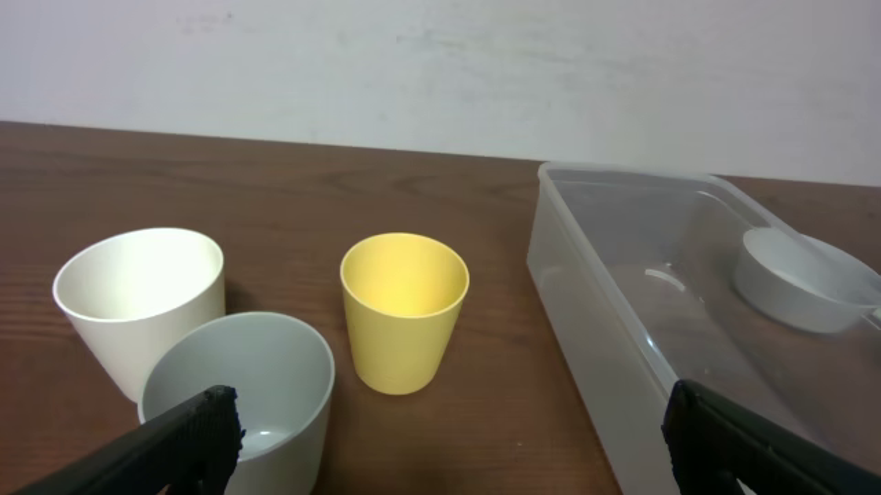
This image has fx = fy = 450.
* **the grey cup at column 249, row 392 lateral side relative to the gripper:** left
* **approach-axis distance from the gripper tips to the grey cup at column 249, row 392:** 4.4 inches
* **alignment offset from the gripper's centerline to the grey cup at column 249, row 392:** 4.1 inches to the left and 4.1 inches down
